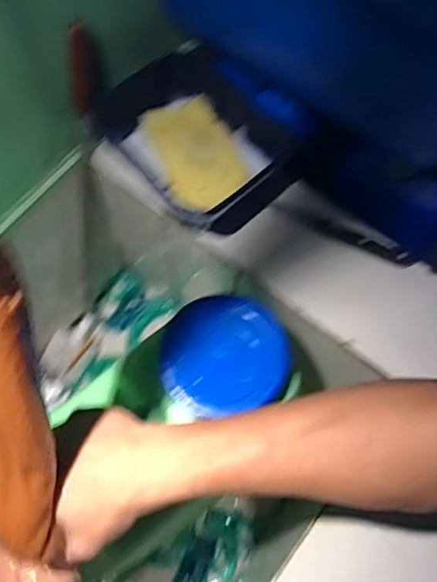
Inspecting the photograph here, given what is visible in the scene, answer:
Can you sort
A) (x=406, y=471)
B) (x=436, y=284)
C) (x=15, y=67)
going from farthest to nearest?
(x=436, y=284), (x=15, y=67), (x=406, y=471)

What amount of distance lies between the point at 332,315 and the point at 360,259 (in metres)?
0.073

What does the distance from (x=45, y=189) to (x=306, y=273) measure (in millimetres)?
327

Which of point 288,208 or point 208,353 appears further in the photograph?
point 288,208

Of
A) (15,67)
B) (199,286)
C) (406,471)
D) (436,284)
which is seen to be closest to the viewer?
(406,471)

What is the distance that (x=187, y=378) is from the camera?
1.715ft

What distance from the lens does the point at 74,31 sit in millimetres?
555

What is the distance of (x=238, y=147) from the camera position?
0.658 meters

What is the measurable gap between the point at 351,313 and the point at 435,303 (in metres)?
0.092

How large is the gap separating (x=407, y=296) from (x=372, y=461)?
1.058 feet

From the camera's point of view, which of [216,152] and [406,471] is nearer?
[406,471]

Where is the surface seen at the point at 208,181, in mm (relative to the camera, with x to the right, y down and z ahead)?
(-12, -130, 653)

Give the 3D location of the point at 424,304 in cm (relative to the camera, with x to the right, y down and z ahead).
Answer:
(22.5, 1.4, 62.0)

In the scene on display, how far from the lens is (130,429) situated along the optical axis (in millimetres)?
382

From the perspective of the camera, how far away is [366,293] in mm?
624

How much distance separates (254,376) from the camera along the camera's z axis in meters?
0.524

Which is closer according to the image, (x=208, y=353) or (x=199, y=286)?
(x=208, y=353)

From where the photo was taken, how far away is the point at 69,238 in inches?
31.47

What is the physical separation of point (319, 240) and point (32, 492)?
16.73 inches

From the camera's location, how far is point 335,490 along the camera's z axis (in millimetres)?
343

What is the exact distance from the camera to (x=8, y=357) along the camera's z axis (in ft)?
0.869

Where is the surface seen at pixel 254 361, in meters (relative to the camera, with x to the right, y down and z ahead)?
(0.033, 0.066, 0.527)

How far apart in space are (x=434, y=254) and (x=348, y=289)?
0.245 meters
